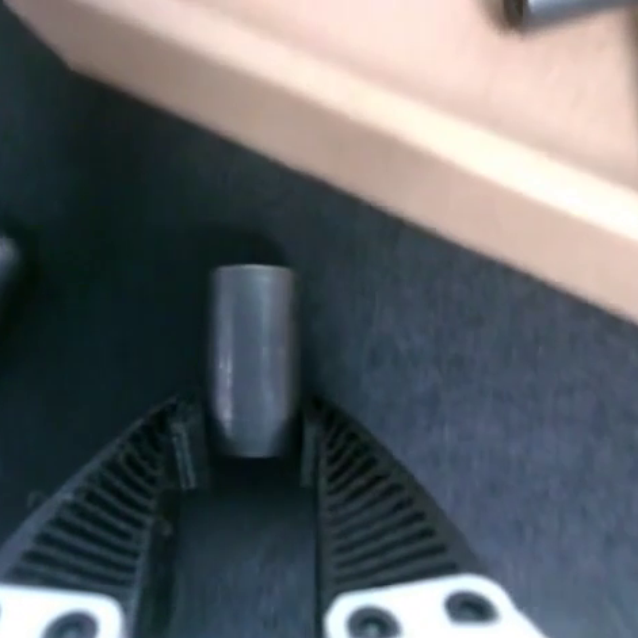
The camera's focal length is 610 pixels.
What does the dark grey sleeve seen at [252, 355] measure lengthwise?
3.8 centimetres
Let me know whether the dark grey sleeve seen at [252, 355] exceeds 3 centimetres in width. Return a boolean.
false
